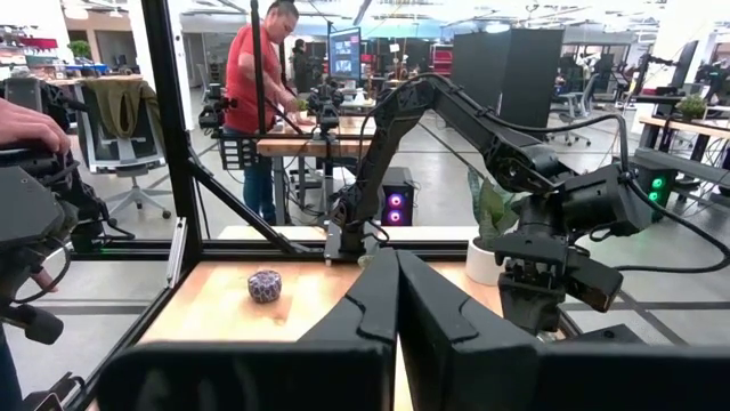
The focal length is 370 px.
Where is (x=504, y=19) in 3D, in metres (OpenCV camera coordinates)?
(1.942, -2.513, 5.035)

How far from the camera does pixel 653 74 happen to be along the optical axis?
357.2 cm

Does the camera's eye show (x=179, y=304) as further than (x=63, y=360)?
No

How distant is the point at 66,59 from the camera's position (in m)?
4.385

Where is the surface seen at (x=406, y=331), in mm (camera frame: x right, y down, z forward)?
(11, 31, 89)

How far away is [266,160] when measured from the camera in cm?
222.4

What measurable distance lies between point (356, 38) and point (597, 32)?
411.5 centimetres

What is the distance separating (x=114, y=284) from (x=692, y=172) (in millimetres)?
4154

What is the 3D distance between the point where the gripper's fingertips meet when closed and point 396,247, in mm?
786

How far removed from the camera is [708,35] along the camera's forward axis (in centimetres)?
336.2

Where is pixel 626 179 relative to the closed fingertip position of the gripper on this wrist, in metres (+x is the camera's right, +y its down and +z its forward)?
(0.266, -0.044, 0.275)

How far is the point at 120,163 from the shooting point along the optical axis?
2.886 m

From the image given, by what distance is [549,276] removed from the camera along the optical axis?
14.53 inches

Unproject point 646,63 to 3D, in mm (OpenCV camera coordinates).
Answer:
(2730, -1351, 3533)

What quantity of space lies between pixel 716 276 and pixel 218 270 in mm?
3093

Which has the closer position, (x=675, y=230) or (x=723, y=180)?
(x=723, y=180)

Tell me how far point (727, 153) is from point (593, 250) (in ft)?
5.298

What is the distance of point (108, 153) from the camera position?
9.357 ft

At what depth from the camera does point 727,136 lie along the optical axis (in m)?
2.590

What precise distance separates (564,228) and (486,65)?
16.938 ft

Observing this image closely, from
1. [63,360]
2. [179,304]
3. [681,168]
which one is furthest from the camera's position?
[681,168]

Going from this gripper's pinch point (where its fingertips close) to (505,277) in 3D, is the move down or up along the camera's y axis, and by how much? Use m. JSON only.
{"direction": "down", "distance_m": 0.061}

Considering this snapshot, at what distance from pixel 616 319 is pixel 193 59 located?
5055mm

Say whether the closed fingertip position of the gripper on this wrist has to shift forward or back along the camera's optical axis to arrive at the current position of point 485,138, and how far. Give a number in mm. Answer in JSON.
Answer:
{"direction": "forward", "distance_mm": 382}

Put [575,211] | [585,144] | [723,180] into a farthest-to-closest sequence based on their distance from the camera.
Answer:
[585,144] → [723,180] → [575,211]

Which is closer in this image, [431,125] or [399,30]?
[399,30]

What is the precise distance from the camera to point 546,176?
0.441m
